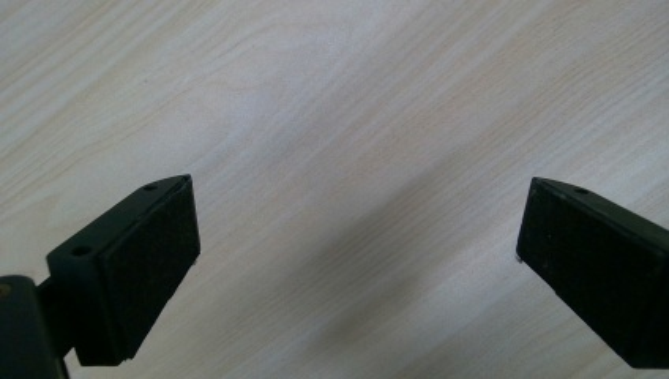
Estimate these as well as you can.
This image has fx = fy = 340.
### what depth is the point at column 611, row 149 at
Measure in metres.
0.133 m.

### What's the range from the camera to the point at column 633, row 204? Measure in metres.
0.132 m.

### Distance between the point at column 384, row 136 and the point at column 611, row 149 please
Measure in metres.
0.089 m.

### Estimate depth: the point at column 538, row 87. Measure in metres.
0.137 m.

### Give the depth of the point at column 298, row 149 relative to the camera. Measure in metres.
0.145 m.

### The point at column 538, row 87 to the point at column 426, row 172, how far? Measure in metres.
0.056 m.

